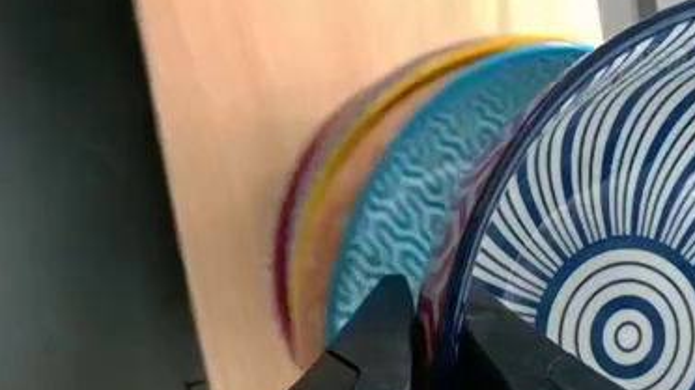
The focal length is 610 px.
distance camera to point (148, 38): 21.1 centimeters
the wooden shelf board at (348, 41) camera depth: 23.4 centimeters
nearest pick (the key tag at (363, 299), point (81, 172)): no key tag in view
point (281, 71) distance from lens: 22.5 centimeters
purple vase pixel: not in frame
